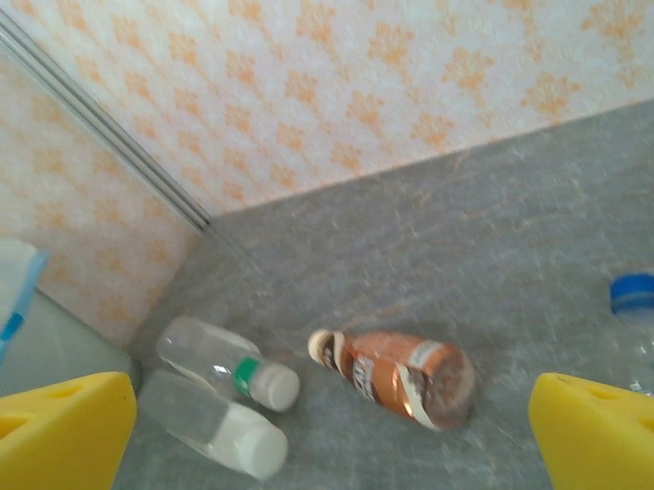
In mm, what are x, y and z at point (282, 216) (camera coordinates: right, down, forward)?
(-83, -42, 682)

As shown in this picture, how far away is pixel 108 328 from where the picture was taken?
741 millimetres

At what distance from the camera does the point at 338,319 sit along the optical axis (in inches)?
17.38

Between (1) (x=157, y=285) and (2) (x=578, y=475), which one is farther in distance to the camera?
(1) (x=157, y=285)

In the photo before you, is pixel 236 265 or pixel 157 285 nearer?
pixel 236 265

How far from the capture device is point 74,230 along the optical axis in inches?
28.14

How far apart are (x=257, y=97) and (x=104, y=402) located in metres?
0.575

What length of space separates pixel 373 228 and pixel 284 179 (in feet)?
0.839

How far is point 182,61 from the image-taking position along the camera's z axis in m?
0.595

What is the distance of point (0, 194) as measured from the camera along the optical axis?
2.098 feet

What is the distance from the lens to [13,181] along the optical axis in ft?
2.148

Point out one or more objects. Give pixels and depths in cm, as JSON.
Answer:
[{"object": "crumpled brown-and-orange labelled bottle", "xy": [393, 377], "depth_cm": 28.5}]

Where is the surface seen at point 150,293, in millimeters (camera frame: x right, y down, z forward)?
(-368, 106, 811)

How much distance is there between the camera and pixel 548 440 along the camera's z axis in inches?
3.44

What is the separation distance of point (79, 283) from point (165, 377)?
1.302 ft

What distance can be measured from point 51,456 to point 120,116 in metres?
0.813

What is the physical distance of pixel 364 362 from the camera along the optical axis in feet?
1.024

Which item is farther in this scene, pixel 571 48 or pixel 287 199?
pixel 287 199
